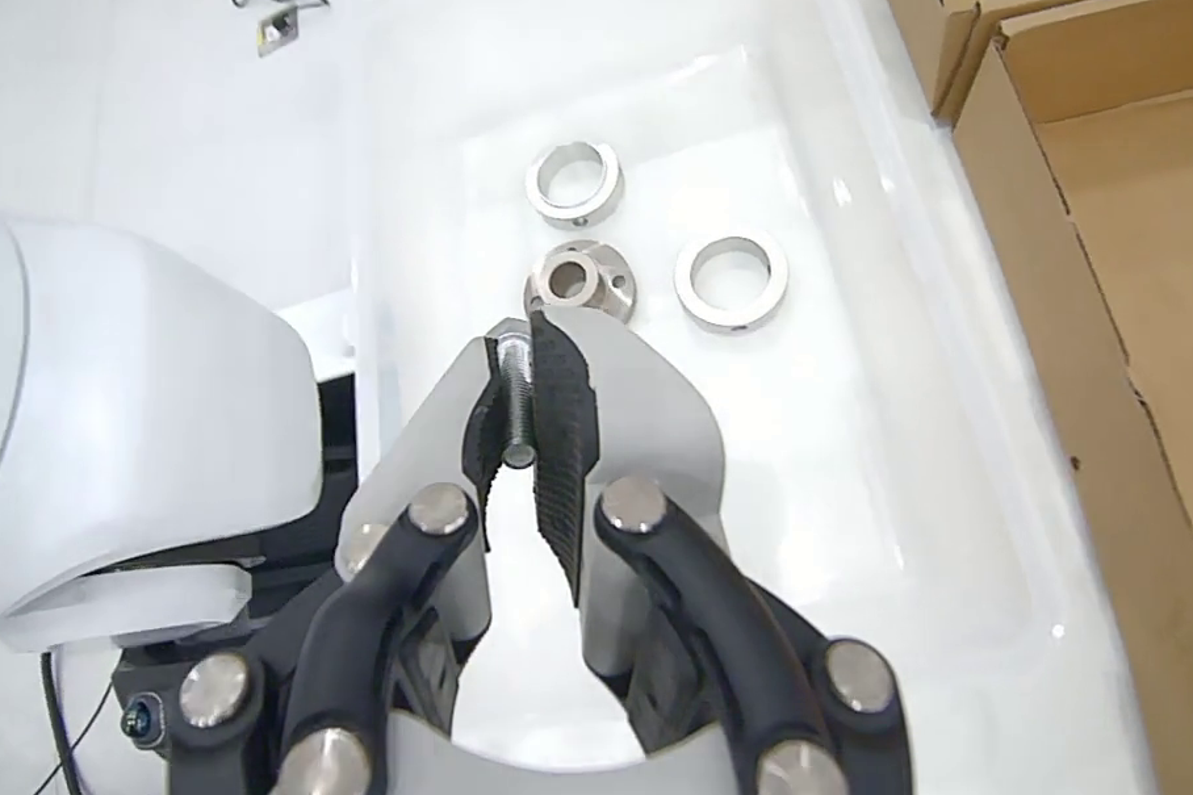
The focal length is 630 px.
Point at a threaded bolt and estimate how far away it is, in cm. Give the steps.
Pixel: (513, 346)
Edges: (512, 332), (519, 468)
Apparent size = sqrt((519 - 512)^2 + (468 - 332)^2) = 136 px
True size ≈ 2.7 cm
Depth = focal length * true size / apparent size = 630 * 2.7 / 136 = 12.5 cm
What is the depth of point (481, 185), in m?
0.354
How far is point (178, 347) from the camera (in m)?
0.320
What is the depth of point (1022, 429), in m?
0.243
